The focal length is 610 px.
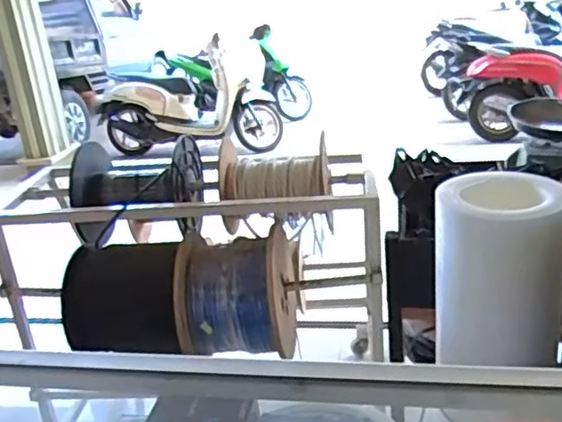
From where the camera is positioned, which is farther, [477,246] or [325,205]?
[325,205]

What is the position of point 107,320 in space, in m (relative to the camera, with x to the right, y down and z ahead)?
(-0.445, 0.281, 1.562)

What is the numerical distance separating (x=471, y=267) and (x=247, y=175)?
760 millimetres

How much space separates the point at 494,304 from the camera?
1048 millimetres

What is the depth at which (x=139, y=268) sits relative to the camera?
165.2 cm

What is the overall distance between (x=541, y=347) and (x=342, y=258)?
1108mm

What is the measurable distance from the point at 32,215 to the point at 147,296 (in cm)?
41.4

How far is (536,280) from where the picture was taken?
3.363ft

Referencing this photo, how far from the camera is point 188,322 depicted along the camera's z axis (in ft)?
4.91

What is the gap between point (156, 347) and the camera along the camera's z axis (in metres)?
1.64

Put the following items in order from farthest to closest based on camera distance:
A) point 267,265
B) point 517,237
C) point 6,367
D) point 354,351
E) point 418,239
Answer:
1. point 354,351
2. point 418,239
3. point 267,265
4. point 517,237
5. point 6,367

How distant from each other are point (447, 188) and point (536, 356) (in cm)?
33.0

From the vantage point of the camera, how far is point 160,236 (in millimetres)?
2278

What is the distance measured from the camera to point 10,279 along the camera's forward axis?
168.9 centimetres

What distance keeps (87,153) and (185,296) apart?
56.6 cm

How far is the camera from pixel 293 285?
1.65m

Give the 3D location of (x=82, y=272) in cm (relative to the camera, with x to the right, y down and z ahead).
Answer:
(-50.1, 15.6, 153.8)

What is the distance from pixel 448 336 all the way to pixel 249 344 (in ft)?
1.77

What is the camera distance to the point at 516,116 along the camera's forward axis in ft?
6.08

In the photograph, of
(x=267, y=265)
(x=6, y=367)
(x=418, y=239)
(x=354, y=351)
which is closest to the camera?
(x=6, y=367)

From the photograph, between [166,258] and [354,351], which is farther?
[354,351]

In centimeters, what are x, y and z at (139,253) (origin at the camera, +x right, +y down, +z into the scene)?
(-38.5, 11.5, 165.3)

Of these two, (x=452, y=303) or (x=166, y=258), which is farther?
(x=166, y=258)
